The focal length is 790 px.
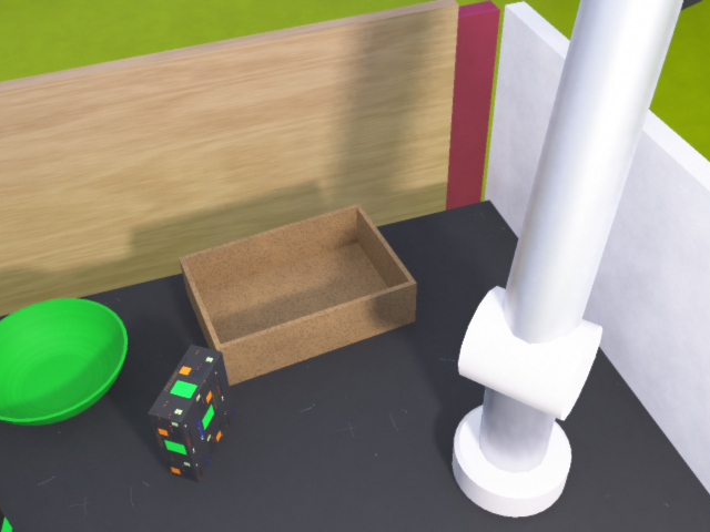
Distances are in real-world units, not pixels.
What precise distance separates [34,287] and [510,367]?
67.8cm

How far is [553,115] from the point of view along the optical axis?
1.559 ft

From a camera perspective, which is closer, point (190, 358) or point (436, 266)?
point (190, 358)

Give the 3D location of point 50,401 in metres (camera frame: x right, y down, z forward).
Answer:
(-0.276, 0.123, 0.710)

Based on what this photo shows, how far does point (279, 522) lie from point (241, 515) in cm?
3.1

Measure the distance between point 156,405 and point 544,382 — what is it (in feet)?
0.948

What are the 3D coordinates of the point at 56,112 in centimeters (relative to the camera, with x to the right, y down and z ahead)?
(-32.0, -16.5, 84.0)

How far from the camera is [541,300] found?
0.507 meters

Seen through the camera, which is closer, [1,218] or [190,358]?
[190,358]

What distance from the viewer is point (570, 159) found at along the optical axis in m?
0.466

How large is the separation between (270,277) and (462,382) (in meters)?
0.231

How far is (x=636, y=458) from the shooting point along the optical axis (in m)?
0.659

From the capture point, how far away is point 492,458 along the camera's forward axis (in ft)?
2.010

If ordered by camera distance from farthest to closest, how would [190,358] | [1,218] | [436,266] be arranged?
[1,218], [436,266], [190,358]

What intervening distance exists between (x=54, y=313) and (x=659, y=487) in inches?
21.96

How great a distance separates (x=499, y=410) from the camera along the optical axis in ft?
1.874

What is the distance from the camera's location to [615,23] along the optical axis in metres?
0.427

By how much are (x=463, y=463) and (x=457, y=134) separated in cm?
147.3

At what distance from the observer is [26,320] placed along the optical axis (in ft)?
2.450

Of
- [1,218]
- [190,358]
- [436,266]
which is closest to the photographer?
[190,358]

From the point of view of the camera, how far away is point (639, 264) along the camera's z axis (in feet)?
2.137

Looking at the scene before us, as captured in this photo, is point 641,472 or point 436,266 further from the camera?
point 436,266

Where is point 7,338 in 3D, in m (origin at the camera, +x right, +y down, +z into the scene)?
(-0.327, 0.068, 0.737)
